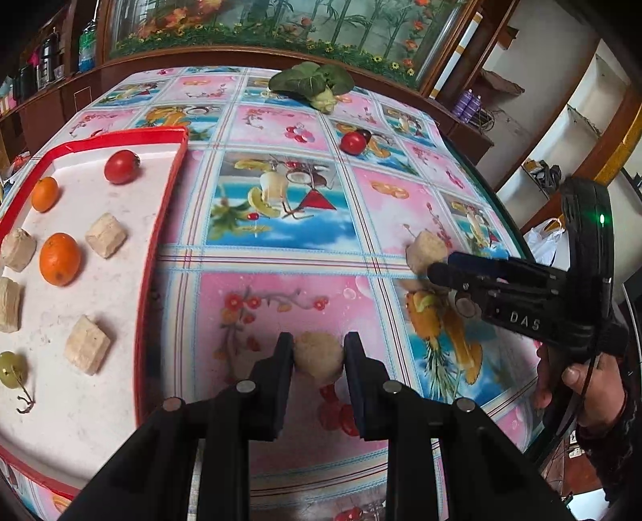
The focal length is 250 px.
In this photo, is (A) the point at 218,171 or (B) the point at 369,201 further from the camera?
(B) the point at 369,201

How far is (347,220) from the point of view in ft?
0.708

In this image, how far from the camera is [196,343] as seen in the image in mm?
126

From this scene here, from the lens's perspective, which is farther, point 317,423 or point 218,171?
point 218,171

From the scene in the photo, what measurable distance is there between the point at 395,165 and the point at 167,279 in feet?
1.026

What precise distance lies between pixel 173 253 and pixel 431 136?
1.910 ft

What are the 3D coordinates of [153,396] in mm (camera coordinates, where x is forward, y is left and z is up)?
(101, 90, -66)

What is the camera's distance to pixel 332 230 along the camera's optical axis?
0.204m

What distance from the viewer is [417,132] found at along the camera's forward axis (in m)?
0.453

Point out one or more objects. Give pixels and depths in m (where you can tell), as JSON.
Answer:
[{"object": "tomato", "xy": [121, 166], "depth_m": 0.144}, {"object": "round beige chunk", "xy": [318, 358], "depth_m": 0.104}, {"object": "green grape", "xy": [12, 369]}, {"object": "red tray", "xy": [157, 223], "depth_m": 0.123}, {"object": "tablecloth", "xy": [281, 256], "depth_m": 0.175}, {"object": "lit green lamp", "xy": [601, 218]}]

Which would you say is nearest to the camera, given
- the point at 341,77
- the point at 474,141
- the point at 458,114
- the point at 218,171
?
the point at 218,171

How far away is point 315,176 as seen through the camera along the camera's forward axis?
9.33 inches

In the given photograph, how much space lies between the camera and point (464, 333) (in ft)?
0.624

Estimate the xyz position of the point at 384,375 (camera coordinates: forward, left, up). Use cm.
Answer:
(8.2, -2.4, -3.6)

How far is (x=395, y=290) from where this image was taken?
0.190 m

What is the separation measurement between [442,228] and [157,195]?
29.9 centimetres

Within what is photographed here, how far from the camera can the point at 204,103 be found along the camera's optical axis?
0.276 m

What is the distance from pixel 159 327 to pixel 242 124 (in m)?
0.262
